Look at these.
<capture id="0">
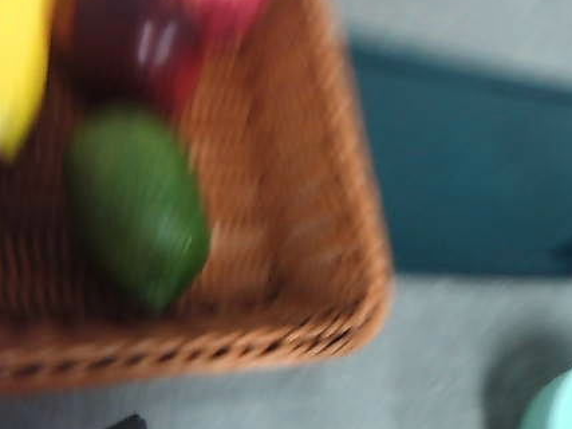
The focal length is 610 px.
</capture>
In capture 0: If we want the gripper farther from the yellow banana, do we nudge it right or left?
right
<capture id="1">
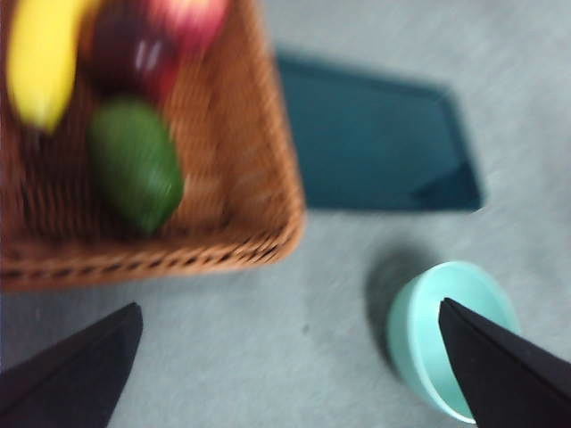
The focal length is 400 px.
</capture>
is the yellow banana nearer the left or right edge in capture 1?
left
